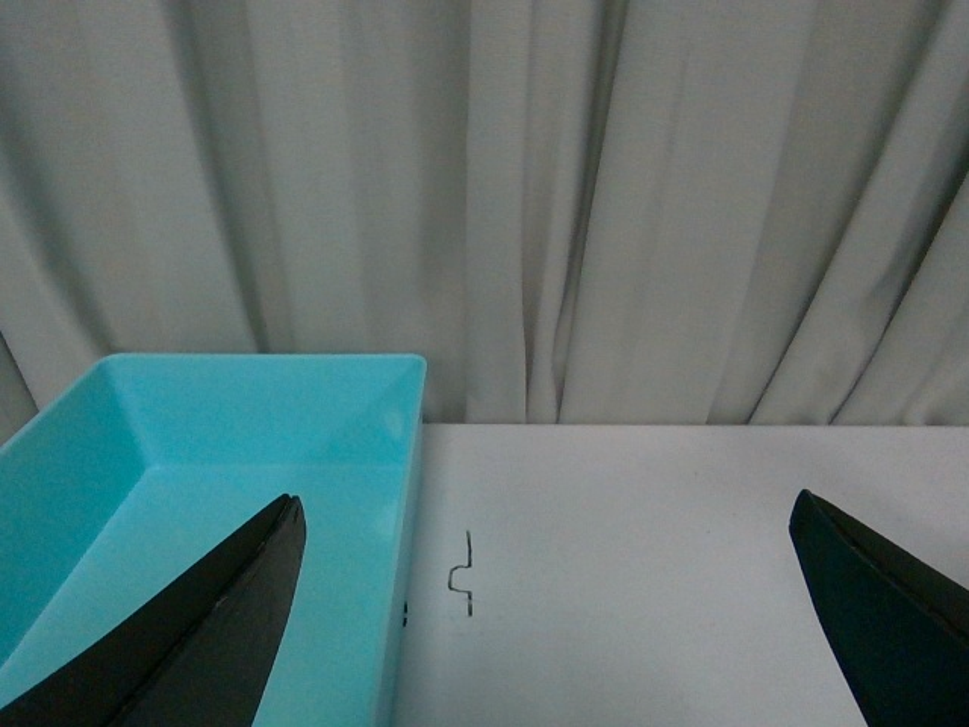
The approach depth from the fingertips to the turquoise bin at x=386, y=455 is about 31.7 centimeters.
Horizontally, the turquoise bin at x=386, y=455 is offset from the gripper to the left.
